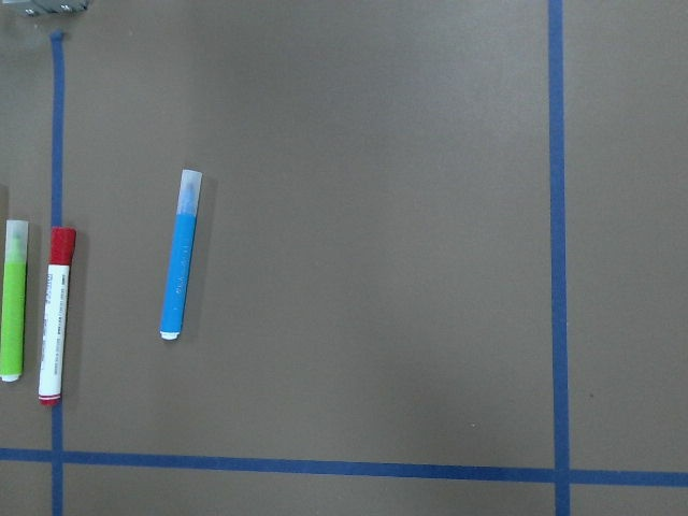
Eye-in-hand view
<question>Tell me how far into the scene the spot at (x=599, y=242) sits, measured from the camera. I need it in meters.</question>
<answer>0.353 meters</answer>
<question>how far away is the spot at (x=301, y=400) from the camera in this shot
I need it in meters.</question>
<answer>0.381 meters</answer>
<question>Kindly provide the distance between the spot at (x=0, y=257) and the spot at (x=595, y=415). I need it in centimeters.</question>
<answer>49.2 centimeters</answer>
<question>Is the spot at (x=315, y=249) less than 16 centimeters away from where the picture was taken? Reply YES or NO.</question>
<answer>NO</answer>
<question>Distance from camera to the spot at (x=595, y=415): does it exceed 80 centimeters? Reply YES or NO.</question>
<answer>NO</answer>
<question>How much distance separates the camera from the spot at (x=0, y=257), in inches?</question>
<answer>16.8 inches</answer>
